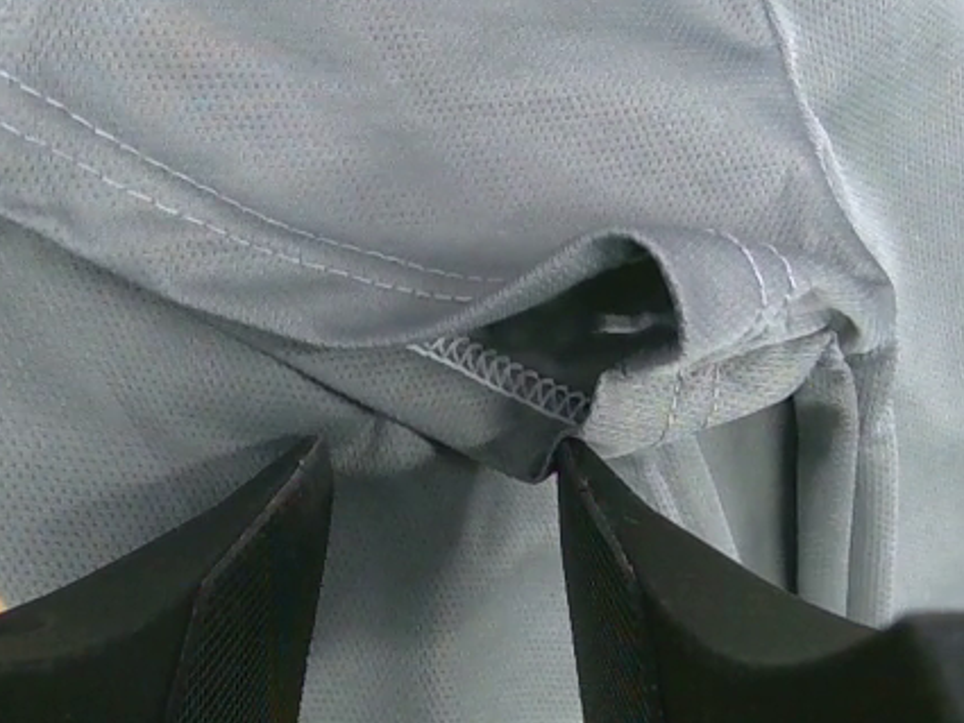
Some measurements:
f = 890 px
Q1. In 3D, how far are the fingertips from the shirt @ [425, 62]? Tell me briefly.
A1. Straight-line range from the fingertips to the shirt @ [425, 62]: 0.064 m.

